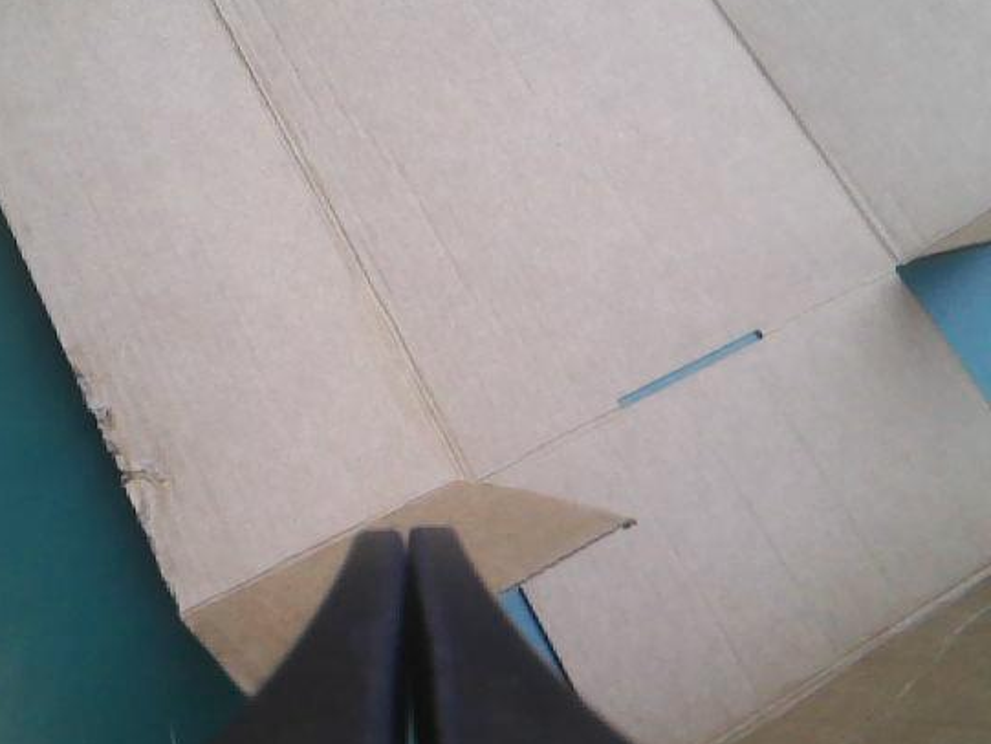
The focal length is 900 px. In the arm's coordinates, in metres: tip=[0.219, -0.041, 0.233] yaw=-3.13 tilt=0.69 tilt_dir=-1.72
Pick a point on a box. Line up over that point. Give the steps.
Box: pixel (554, 200)
Where the gripper would land: (338, 626)
Offset right in the image ≈ 0.077 m
Offset up in the image ≈ 0.142 m
Image right, in the arm's axes = (cos(yaw), sin(yaw)) = (cos(-3.13), sin(-3.13)) = (-1.000, -0.012)
Image up, in the arm's axes = (-sin(yaw), cos(yaw)) = (0.012, -1.000)
Move = offset right × image right + offset up × image up = 0.077 × (-1.000, -0.012) + 0.142 × (0.012, -1.000) = (-0.075, -0.143) m
Target = tip + move = (0.219, -0.041) + (-0.075, -0.143) = (0.144, -0.184) m
Length of the move = √((-0.075)² + (-0.143)²) = 0.161 m
Already lined up (within 0.02 m)? 0.161 ≥ 0.02, so no
